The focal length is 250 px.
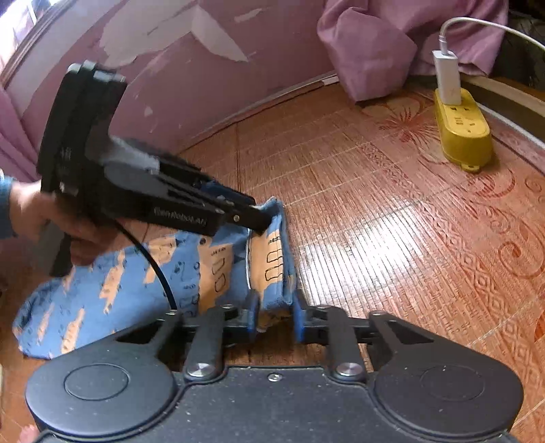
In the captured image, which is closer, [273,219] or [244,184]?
[273,219]

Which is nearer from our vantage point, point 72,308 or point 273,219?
point 273,219

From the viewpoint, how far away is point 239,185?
31.7cm

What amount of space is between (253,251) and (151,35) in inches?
23.16

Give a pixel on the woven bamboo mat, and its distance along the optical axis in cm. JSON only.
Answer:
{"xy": [392, 222], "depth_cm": 18.9}

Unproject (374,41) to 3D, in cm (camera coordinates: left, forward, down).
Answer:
(-15.1, 29.0, -30.0)

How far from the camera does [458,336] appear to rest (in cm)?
11.2

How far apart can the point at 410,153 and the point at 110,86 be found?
0.875 feet

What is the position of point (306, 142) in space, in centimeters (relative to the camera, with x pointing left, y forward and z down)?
(-4.0, 32.7, -12.5)

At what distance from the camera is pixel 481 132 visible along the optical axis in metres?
0.167

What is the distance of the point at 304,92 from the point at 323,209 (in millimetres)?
370

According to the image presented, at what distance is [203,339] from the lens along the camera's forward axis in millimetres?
70

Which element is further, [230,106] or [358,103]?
[230,106]

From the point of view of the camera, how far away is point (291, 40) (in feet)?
1.519

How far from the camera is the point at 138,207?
12.3 centimetres

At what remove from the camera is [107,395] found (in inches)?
1.55

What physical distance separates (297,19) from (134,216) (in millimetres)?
586

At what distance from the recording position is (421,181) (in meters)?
0.203
